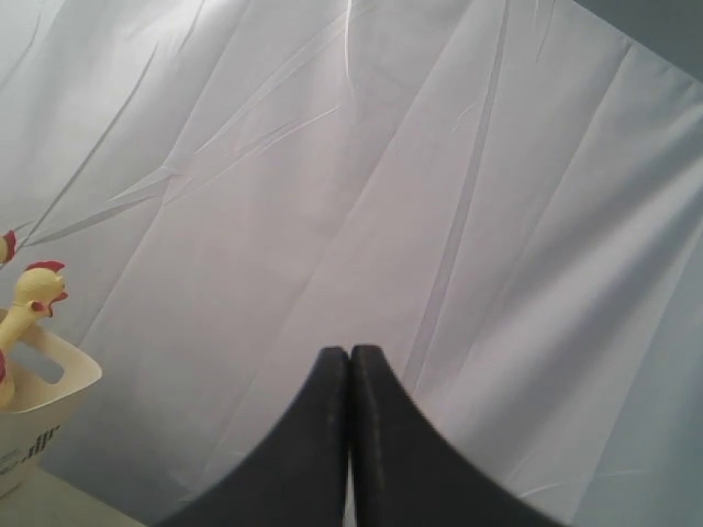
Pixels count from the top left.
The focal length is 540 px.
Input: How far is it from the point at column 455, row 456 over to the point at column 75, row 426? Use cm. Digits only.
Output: 85.3
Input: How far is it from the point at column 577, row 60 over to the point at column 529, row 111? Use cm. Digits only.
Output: 11.1
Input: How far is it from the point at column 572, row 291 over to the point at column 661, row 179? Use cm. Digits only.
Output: 22.6
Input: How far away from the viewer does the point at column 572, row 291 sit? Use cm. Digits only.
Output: 83.4
